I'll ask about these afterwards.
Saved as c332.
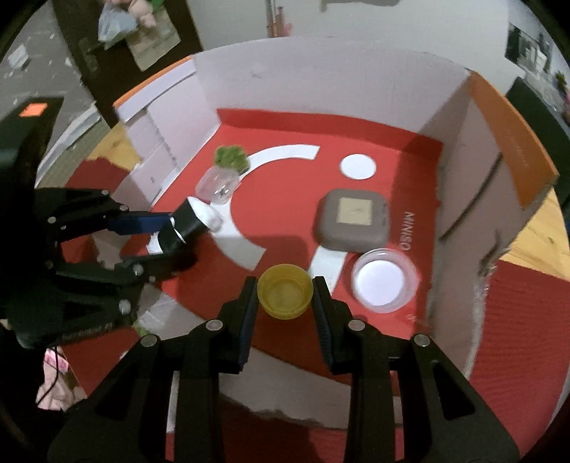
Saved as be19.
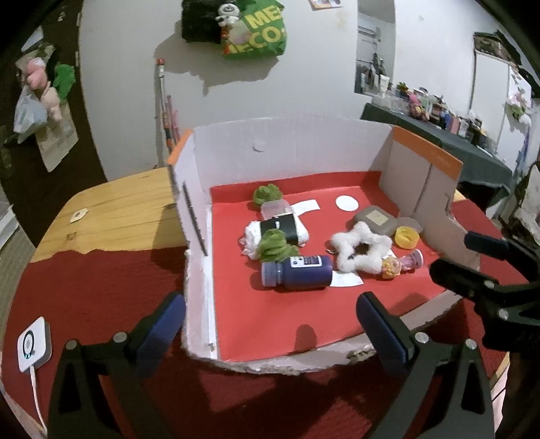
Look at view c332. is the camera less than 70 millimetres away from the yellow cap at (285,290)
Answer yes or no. no
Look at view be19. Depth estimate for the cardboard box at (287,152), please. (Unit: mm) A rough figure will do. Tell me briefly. The depth is 250 millimetres.
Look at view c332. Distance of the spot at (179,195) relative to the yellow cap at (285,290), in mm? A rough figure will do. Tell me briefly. I'd say 153 millimetres.
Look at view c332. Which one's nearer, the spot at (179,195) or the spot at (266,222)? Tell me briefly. Should be the spot at (266,222).
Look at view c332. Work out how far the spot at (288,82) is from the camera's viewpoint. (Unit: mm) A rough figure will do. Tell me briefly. Maybe 178 millimetres.
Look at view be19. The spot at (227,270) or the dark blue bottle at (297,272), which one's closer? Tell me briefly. It's the dark blue bottle at (297,272).
